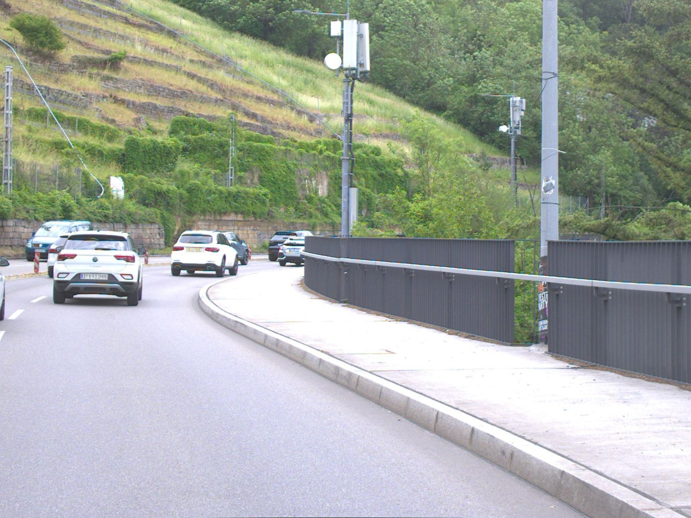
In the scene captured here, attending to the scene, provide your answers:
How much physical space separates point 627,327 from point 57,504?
8010 mm

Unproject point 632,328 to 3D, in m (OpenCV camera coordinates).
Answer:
(2.86, 0.68, 14.77)

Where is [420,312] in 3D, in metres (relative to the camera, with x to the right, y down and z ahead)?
(1.19, 0.83, 23.29)

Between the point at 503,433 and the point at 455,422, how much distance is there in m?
1.04

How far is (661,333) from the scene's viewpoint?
14.1 m

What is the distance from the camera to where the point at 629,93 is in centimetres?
3227

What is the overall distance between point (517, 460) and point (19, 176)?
200ft

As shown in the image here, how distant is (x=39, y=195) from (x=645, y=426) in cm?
6147

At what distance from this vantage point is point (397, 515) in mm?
8137

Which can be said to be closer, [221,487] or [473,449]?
[221,487]

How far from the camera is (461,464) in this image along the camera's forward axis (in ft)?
32.7

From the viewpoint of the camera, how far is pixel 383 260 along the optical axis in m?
25.4

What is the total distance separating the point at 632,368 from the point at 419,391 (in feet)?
9.11

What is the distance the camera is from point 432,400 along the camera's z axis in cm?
1224

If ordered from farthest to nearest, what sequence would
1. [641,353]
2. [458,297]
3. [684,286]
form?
[458,297]
[641,353]
[684,286]

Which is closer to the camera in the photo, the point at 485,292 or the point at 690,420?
the point at 690,420

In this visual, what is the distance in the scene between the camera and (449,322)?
71.1 feet

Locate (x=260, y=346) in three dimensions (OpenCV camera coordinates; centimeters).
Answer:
(-113, 117, 1979)

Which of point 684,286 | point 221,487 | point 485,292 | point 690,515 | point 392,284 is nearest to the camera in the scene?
point 690,515

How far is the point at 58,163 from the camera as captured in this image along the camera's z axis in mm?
78158

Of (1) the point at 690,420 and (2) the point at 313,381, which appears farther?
(2) the point at 313,381

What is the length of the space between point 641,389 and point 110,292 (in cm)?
1873

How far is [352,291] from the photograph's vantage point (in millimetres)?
29775
